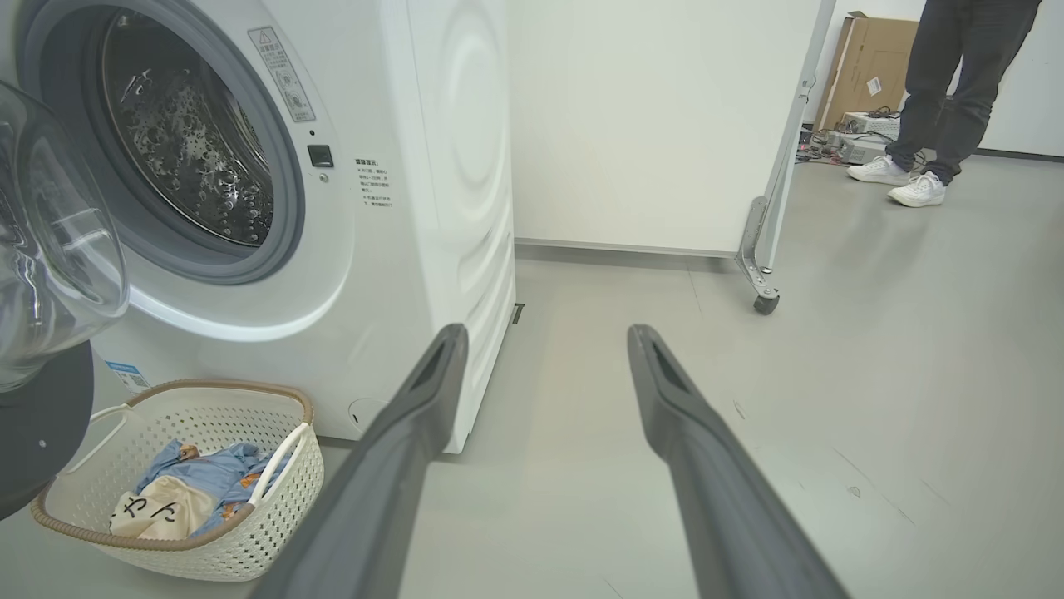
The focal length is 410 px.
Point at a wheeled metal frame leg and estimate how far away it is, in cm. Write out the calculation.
Position in the image: (755, 273)
Opposite edges: (750, 211), (761, 312)
Apparent size = √((761 − 750)² + (312 − 211)²) = 102 px
Real size ≈ 26.0 cm
Depth = focal length × real size ÷ apparent size = 410 × 26.0 ÷ 102 = 104.5 cm
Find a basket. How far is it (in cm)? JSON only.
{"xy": [204, 413], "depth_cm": 61.7}
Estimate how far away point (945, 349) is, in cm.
86.0
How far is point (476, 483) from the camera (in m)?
0.625
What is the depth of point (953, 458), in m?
0.636
